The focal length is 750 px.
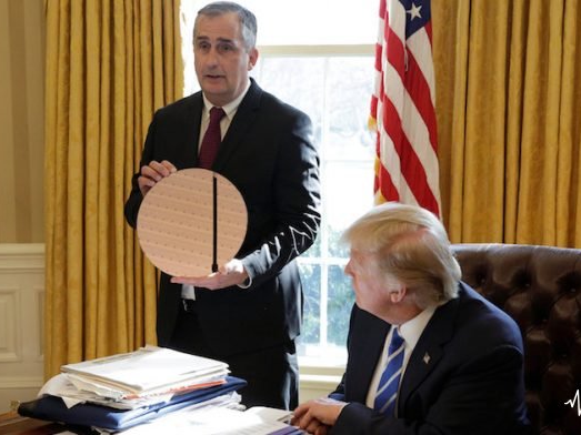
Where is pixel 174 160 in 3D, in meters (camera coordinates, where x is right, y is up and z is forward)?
(-0.32, 0.16, 2.07)

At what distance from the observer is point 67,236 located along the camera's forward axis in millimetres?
3298

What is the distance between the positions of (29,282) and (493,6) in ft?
7.86

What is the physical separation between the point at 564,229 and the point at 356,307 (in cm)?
133

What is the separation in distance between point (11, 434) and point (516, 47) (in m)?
2.17

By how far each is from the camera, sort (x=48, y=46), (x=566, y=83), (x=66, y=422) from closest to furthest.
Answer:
(x=66, y=422)
(x=566, y=83)
(x=48, y=46)

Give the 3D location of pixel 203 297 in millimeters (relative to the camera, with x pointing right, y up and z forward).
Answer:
(-228, -212, 1974)

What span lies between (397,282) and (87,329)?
7.27 ft

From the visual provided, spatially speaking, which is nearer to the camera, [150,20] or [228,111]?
[228,111]

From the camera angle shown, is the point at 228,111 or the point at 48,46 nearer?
the point at 228,111

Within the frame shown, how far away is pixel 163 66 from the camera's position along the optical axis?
3156mm

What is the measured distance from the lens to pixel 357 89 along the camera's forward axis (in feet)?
11.0

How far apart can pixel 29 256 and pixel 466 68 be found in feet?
7.03

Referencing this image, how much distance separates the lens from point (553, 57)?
270 centimetres

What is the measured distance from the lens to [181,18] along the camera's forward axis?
3.10m

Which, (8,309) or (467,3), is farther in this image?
(8,309)

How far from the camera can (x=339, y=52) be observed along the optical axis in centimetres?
334

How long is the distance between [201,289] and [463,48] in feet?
4.88

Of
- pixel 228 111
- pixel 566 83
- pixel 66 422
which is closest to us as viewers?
pixel 66 422

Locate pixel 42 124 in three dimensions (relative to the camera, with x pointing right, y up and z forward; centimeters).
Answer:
(-114, 43, 348)

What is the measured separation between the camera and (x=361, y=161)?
3.37m

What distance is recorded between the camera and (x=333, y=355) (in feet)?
11.4

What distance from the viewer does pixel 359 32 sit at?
337cm
